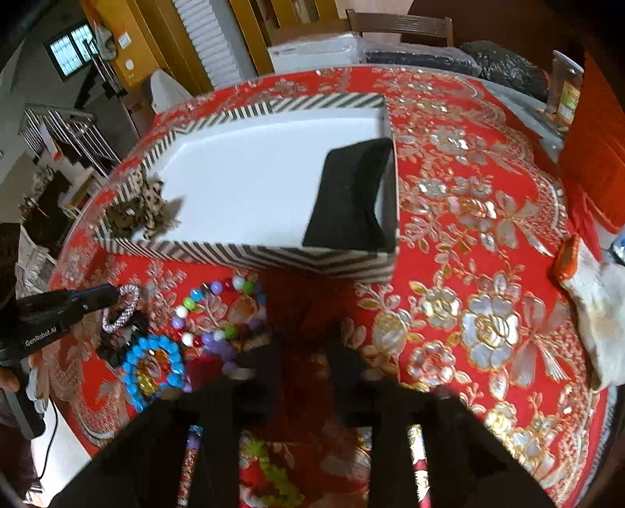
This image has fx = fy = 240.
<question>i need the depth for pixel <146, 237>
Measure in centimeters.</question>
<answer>about 21.2 centimeters</answer>
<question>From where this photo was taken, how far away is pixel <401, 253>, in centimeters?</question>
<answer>about 15.6 centimeters</answer>
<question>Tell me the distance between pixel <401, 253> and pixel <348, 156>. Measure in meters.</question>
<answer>about 0.080 meters</answer>
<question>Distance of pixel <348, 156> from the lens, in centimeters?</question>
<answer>about 16.1 centimeters</answer>
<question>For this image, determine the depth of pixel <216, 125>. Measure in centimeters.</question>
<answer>about 30.0 centimeters</answer>
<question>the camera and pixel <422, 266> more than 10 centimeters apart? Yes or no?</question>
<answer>yes</answer>
